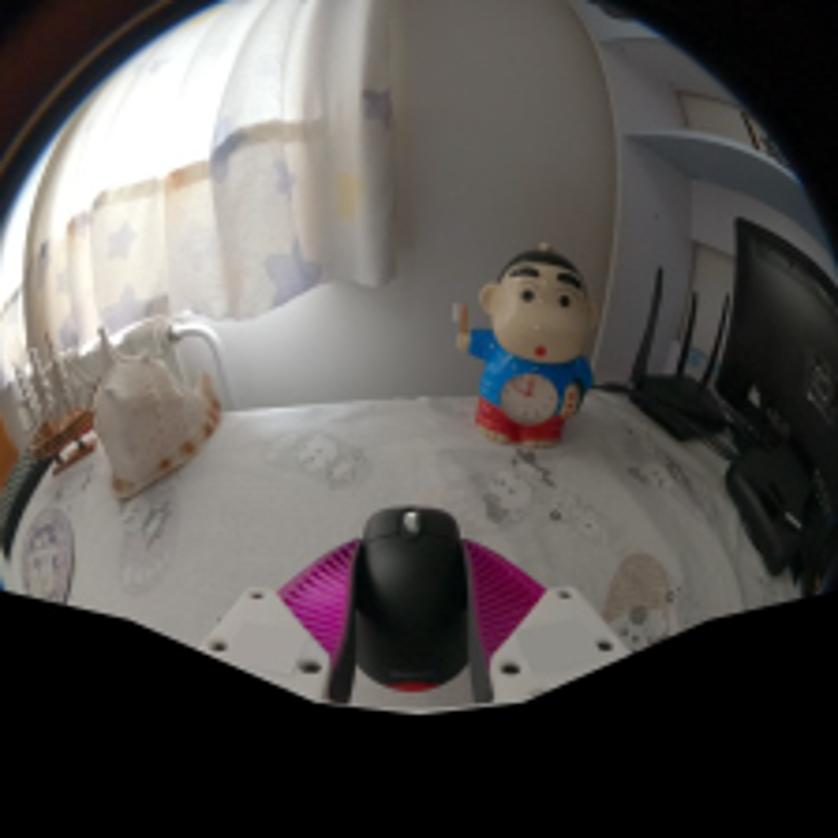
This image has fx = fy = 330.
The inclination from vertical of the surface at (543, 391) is 3°.
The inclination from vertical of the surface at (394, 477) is 90°.
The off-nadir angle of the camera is 54°.
